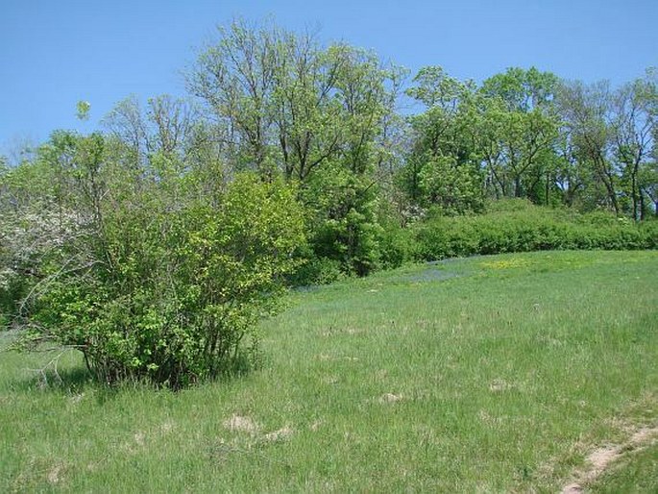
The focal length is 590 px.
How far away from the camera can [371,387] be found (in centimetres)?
874

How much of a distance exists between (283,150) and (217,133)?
436 cm

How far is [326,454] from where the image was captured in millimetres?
6285

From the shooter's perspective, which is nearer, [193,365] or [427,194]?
[193,365]

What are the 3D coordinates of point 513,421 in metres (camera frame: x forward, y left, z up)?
(7.12, -2.22, -2.09)

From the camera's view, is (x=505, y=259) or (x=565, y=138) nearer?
(x=505, y=259)

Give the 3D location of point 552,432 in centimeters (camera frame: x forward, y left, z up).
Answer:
(678, -256, -213)

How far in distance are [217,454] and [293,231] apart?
4514 millimetres

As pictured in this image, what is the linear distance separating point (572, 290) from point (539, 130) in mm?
47041

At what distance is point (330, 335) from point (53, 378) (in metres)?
5.86

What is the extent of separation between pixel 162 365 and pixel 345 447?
3837 millimetres

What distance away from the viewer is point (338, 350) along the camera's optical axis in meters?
11.6

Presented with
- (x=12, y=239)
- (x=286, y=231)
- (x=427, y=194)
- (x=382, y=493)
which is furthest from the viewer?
(x=427, y=194)

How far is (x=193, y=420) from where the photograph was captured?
24.6 ft

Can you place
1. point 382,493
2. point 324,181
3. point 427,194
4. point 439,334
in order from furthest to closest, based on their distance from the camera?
point 427,194 > point 324,181 > point 439,334 > point 382,493

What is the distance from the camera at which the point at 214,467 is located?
5977mm

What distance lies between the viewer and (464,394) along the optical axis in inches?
324

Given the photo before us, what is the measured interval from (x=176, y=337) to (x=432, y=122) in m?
50.2

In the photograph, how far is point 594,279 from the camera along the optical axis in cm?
2341

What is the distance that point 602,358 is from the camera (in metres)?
9.91

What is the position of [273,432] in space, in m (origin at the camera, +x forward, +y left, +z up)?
(7.18, 0.67, -2.24)

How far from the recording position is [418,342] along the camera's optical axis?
38.7ft

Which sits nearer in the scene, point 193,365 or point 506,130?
point 193,365
